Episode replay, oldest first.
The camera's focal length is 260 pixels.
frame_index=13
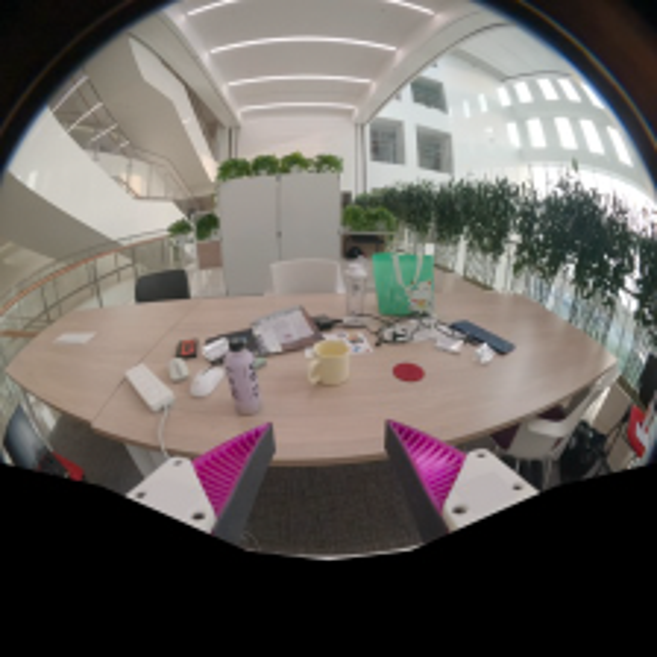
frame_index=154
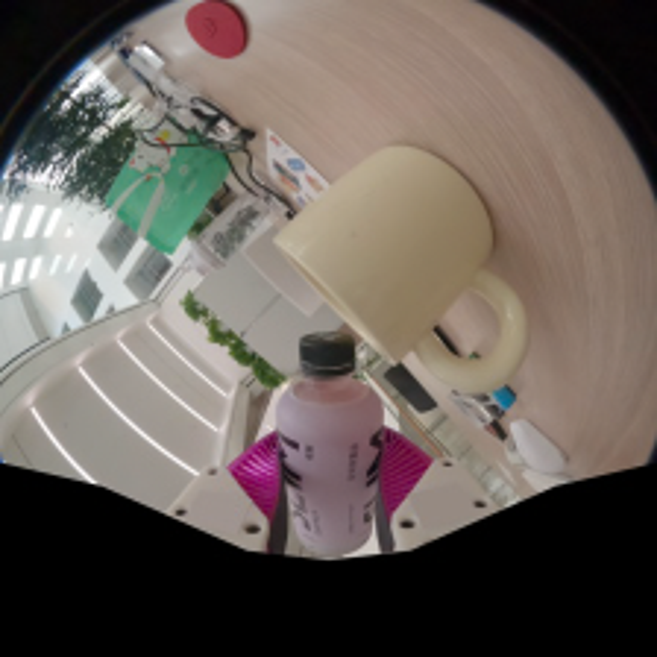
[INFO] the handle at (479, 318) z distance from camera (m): 0.204
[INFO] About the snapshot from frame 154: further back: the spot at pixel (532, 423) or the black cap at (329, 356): spot at pixel (532, 423)
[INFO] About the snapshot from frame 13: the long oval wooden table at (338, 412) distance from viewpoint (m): 0.542
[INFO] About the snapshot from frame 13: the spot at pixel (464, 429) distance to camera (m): 0.463
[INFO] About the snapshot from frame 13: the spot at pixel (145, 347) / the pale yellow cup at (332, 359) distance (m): 0.731
